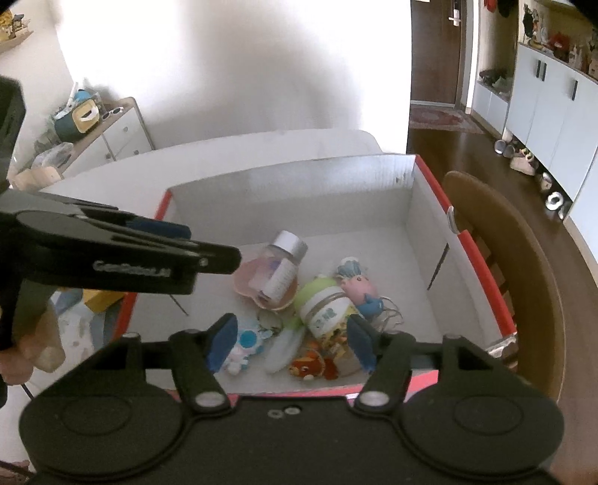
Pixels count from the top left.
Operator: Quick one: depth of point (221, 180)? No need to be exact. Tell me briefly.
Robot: Roughly 27 centimetres.
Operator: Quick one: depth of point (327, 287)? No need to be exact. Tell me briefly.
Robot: Roughly 23 centimetres.
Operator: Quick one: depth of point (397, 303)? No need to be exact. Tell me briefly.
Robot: Roughly 27 centimetres.
